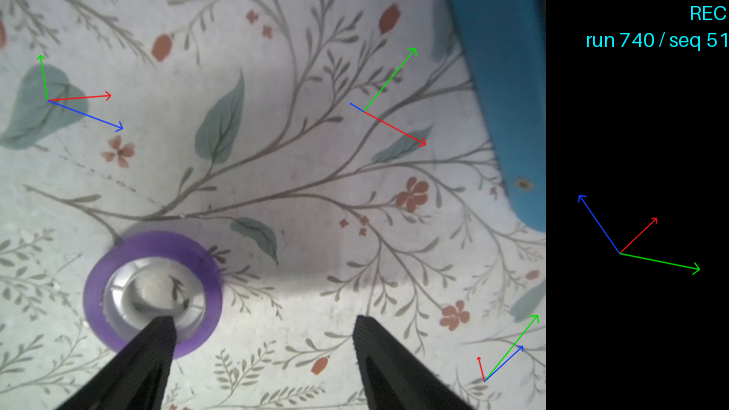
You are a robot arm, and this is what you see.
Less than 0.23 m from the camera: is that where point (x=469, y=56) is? Yes.
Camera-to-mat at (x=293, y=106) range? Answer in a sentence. It's 0.090 m away.
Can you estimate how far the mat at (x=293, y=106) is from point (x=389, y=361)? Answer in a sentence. It's about 0.090 m.
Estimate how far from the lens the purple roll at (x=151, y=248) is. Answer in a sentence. It's about 0.092 m away.
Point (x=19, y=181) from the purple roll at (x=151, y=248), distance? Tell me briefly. roughly 0.051 m
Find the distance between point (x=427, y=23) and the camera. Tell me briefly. 0.092 m, roughly.
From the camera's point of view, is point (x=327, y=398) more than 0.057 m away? Yes.
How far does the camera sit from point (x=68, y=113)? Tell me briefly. Somewhere near 0.077 m.
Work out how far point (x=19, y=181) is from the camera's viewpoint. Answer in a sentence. I'd say 0.079 m.
